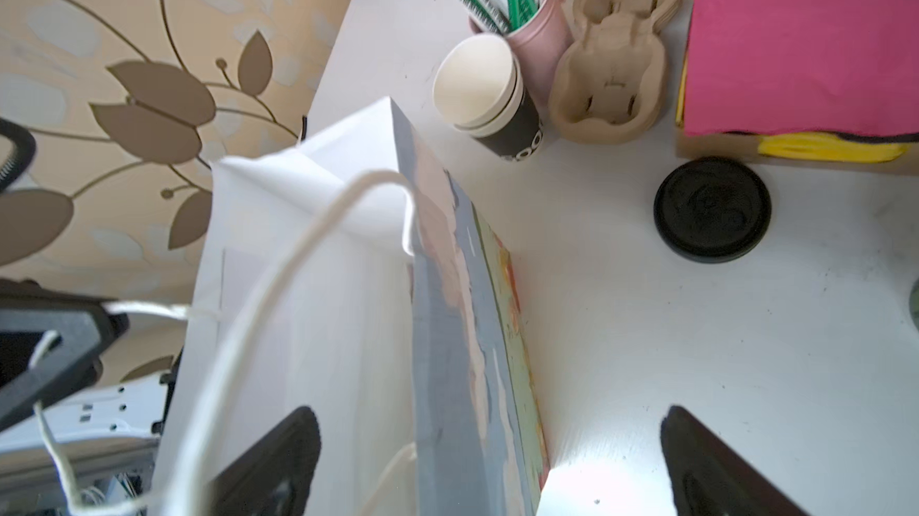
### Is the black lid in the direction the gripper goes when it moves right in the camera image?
Yes

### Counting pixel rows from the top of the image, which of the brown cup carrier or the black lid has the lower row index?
The brown cup carrier

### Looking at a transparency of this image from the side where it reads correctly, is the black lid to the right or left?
Right

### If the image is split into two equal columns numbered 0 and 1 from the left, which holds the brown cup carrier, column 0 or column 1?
Column 1

